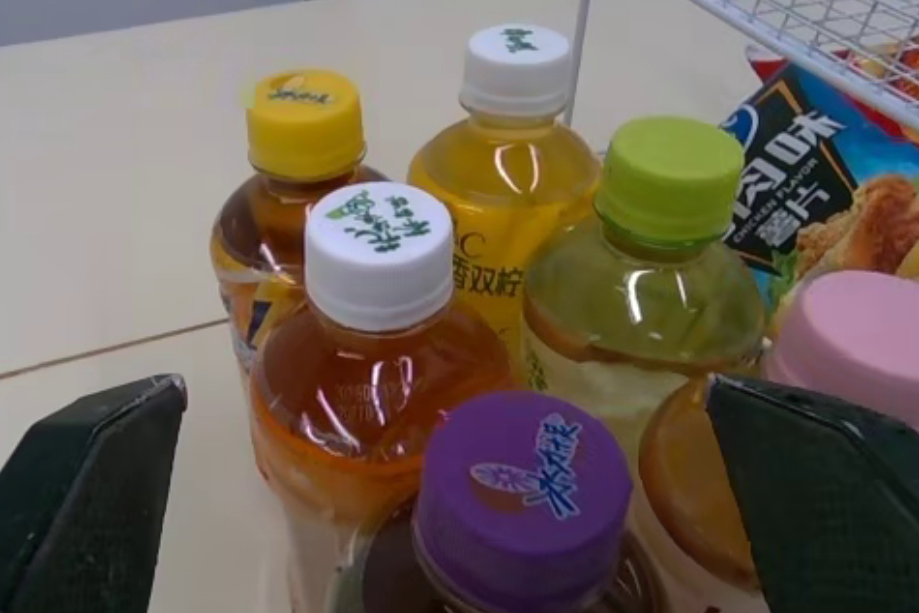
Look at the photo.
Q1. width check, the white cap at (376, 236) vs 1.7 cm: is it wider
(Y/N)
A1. Y

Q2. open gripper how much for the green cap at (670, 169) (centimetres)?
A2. About 2.8 cm across.

